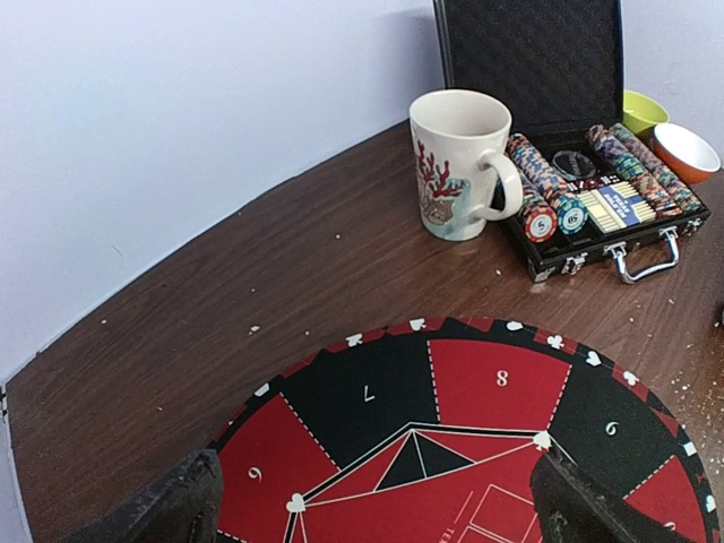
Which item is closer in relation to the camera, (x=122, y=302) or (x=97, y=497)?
(x=97, y=497)

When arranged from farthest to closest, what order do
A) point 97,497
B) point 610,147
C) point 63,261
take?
point 610,147 → point 63,261 → point 97,497

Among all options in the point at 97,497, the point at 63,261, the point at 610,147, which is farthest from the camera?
the point at 610,147

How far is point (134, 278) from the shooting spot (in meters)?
0.425

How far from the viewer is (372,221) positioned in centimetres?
43.4

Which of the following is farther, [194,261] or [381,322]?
[194,261]

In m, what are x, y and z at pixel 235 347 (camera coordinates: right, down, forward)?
(-0.134, 0.063, 0.352)

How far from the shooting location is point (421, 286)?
375 millimetres

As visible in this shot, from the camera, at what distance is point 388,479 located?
26.9cm

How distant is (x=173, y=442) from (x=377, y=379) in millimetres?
200

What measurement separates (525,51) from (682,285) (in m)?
0.350

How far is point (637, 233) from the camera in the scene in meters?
0.348

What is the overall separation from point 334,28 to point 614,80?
42.2 cm

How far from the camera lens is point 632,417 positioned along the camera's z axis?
0.268 meters

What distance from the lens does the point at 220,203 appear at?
1.510 feet

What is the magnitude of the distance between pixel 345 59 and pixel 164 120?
0.244m

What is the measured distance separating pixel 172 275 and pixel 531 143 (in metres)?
0.490

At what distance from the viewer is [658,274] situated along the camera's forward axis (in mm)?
352

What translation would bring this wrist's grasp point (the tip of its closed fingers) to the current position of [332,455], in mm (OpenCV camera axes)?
(-34, 86, 191)

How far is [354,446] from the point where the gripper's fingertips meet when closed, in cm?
21.0

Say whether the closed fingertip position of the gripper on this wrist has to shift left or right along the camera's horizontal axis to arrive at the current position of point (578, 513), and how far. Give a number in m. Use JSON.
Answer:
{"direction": "right", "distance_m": 0.045}

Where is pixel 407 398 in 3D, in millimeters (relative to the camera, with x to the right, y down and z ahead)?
(29, 97, 307)

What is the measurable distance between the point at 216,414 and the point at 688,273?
536 mm

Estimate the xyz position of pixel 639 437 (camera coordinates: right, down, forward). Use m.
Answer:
(0.232, 0.134, 0.257)

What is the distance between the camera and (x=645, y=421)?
26.3cm

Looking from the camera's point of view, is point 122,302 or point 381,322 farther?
point 122,302

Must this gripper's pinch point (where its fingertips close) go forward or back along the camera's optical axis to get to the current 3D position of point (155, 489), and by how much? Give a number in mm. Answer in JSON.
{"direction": "back", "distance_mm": 25}
